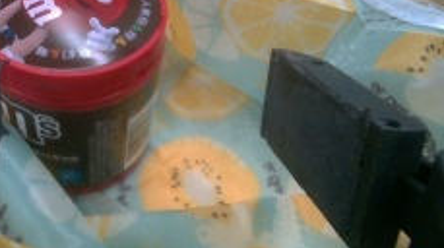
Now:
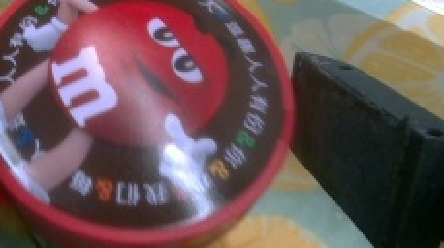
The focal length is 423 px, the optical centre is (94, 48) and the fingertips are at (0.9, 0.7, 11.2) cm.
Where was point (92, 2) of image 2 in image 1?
out of view
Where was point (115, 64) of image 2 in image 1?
out of view
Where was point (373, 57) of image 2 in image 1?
[236, 5]
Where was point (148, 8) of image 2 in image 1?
out of view
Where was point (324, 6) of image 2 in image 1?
out of view
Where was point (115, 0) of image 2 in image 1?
out of view
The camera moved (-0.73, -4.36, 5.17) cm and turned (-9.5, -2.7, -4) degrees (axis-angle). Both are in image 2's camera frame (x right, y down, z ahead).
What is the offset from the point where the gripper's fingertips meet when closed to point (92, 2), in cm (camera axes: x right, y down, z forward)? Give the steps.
Same point in image 1: out of view, so can't triangulate
Estimated depth ≈ 8.3 cm
Right of the camera = (x - centre x) · depth / focal length = (92 - 94) · 8.3 / 423 = 0.0 cm
Down from the camera = (y - centre y) · depth / focal length = (2 - 48) · 8.3 / 423 = -0.9 cm
Offset = (right, down, depth) - fingertips = (0.0, -0.9, 8.3) - (0.9, 0.7, 11.2) = (-0.9, -1.6, -2.9) cm
Between the fingers? no
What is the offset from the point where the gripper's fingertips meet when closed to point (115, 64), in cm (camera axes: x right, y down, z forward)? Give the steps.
Same point in image 1: out of view, so can't triangulate
Estimated depth ≈ 7.4 cm
Right of the camera = (x - centre x) · depth / focal length = (115 - 94) · 7.4 / 423 = 0.4 cm
Down from the camera = (y - centre y) · depth / focal length = (64 - 48) · 7.4 / 423 = 0.3 cm
Offset = (right, down, depth) - fingertips = (0.4, 0.3, 7.4) - (0.9, 0.7, 11.2) = (-0.5, -0.4, -3.8) cm
Between the fingers? maybe
